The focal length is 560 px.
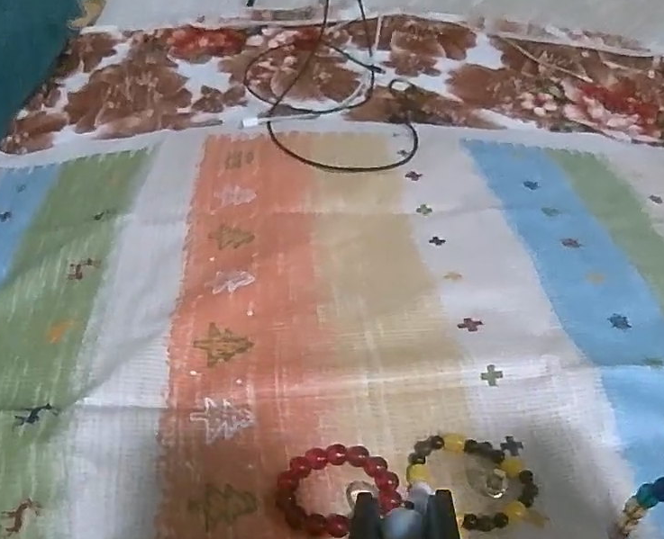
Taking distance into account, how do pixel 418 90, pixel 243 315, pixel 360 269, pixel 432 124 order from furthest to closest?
1. pixel 418 90
2. pixel 432 124
3. pixel 360 269
4. pixel 243 315

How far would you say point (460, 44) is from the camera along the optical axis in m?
0.876

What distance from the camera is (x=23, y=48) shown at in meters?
0.743

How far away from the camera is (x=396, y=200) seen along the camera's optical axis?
0.562 meters

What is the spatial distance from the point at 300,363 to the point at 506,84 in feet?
2.112

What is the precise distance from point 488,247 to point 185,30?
694mm

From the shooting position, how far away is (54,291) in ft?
1.467

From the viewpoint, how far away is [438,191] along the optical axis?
580 mm

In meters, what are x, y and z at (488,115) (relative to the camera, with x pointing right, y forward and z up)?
(0.217, 0.757, 0.228)

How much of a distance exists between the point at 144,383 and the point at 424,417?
19.6 centimetres

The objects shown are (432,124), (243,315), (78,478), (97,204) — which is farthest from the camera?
(432,124)

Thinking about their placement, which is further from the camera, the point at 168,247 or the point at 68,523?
the point at 168,247

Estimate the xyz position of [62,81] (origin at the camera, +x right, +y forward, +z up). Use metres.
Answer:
(-0.435, 0.787, 0.319)

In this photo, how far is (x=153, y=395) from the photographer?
1.181 ft

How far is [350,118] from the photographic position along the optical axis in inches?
28.27

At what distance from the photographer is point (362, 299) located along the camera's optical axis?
0.445m

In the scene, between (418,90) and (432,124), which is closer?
(432,124)

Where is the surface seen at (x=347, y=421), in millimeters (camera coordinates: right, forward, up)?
(9, 351, -99)

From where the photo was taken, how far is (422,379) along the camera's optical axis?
0.379 m

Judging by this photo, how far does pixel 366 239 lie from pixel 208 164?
21.7 centimetres

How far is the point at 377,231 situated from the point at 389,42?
501 mm

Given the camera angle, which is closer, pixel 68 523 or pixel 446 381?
pixel 68 523

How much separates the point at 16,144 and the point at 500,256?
64.4cm
